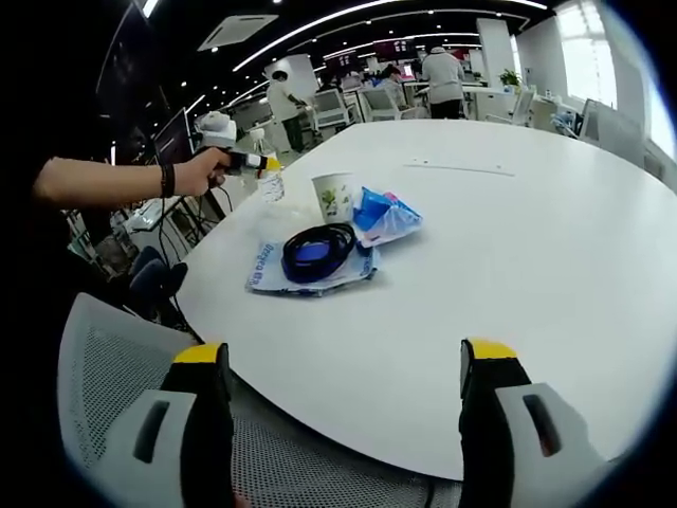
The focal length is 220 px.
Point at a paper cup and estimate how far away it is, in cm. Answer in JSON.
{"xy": [332, 189], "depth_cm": 34.2}
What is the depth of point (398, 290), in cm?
26.6
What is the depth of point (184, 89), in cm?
313.9
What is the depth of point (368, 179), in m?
0.52
